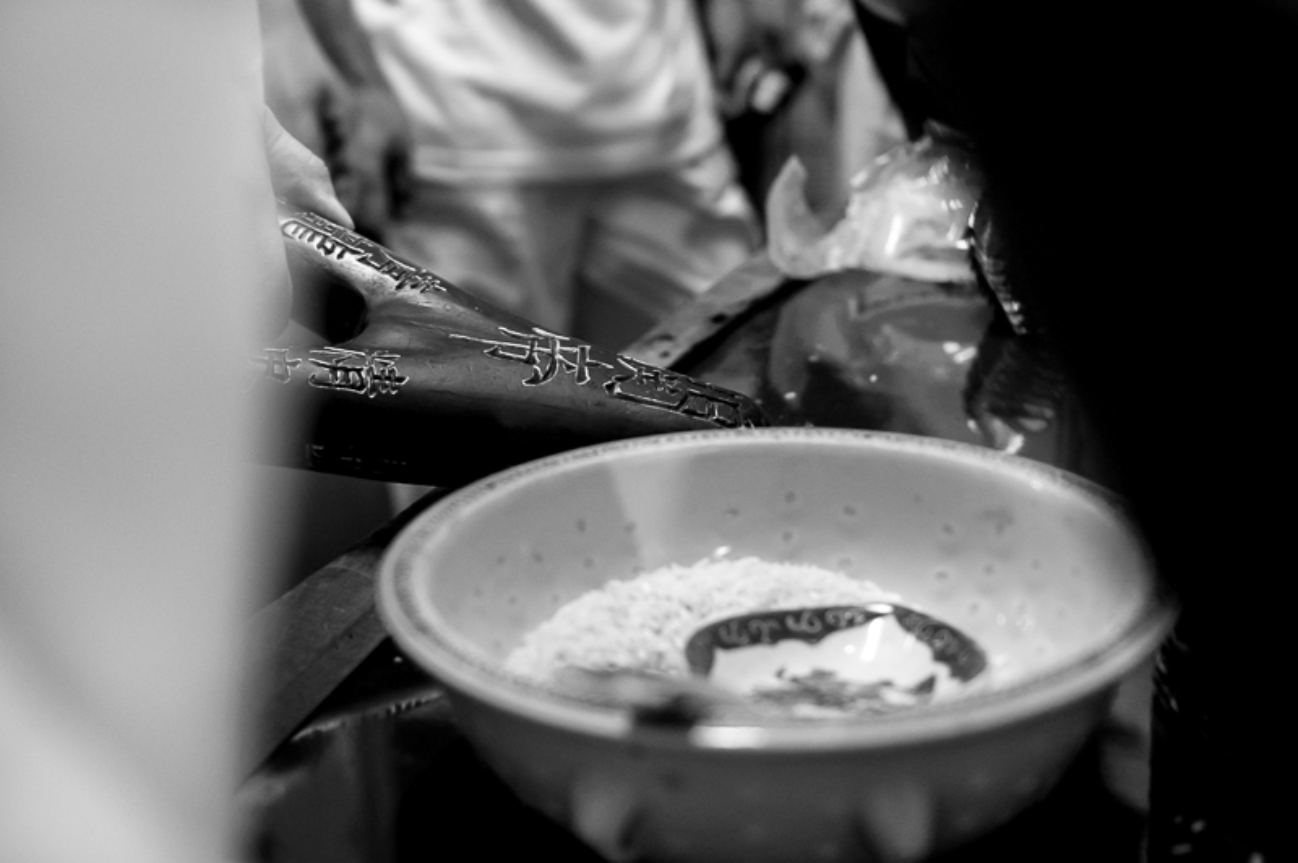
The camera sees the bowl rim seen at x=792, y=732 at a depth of 52 cm.
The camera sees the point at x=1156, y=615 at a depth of 57 cm.
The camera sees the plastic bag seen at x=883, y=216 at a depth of 116 cm.
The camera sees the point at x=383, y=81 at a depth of 154 cm.
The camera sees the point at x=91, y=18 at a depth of 54 cm.
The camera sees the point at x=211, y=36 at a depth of 57 cm.
